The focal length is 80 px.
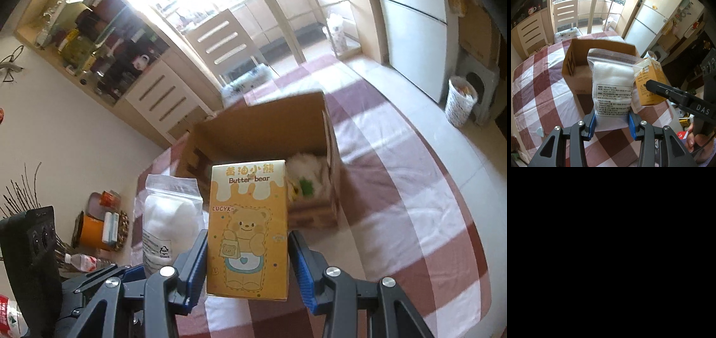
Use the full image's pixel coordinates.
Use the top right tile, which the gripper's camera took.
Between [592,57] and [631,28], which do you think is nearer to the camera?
[592,57]

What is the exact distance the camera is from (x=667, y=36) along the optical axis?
1.056m

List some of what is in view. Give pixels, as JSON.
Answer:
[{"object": "bench", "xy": [541, 90]}]

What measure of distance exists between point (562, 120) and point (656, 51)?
177.4 cm

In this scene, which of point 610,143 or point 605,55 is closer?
point 605,55

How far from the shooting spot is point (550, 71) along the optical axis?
30.9cm

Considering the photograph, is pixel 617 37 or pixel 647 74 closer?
pixel 647 74

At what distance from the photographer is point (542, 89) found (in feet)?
0.870

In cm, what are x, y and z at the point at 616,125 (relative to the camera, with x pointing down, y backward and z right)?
(5.3, -9.3, 0.4)

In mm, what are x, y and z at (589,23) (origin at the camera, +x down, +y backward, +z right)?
(-1182, -1223, -453)

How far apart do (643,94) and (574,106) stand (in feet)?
0.875

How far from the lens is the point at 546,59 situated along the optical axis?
1.068ft

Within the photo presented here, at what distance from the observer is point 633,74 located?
0.102 meters

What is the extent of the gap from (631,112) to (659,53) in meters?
1.693

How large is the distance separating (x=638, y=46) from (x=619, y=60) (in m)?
1.658

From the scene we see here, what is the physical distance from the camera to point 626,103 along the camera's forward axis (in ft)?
0.313

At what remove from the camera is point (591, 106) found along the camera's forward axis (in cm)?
30.6

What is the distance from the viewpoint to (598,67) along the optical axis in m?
0.097
